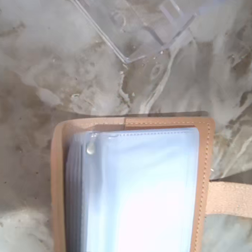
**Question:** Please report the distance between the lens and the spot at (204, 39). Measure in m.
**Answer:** 0.163 m

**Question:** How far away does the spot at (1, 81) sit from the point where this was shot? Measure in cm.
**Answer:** 11.5 cm

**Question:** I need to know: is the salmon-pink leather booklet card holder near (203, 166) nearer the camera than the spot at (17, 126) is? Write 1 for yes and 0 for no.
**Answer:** 0

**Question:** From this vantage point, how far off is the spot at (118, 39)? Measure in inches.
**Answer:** 5.5 in

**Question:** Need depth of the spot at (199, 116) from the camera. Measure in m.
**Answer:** 0.168 m

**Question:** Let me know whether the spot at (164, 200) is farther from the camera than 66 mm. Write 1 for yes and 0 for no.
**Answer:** 1

